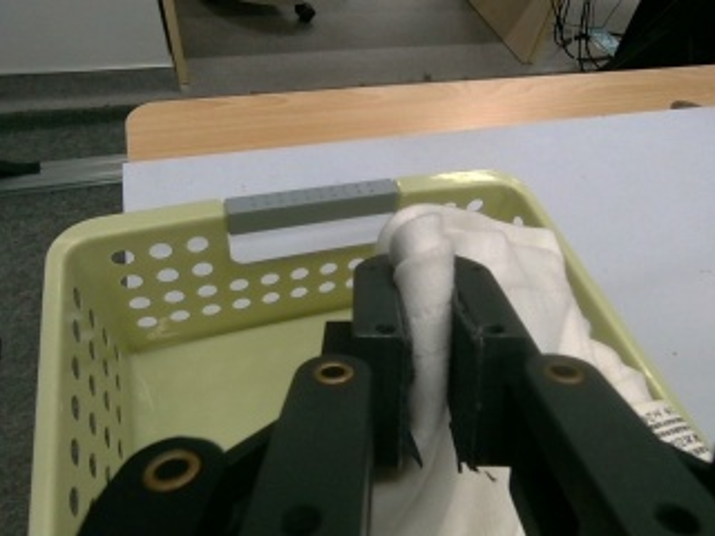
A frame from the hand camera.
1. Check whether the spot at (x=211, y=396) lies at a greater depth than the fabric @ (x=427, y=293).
yes
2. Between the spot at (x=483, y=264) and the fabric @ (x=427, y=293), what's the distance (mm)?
Looks like 26 mm.
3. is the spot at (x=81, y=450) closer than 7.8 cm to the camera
no
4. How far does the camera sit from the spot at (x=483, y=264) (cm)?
It's 11.4 cm away.
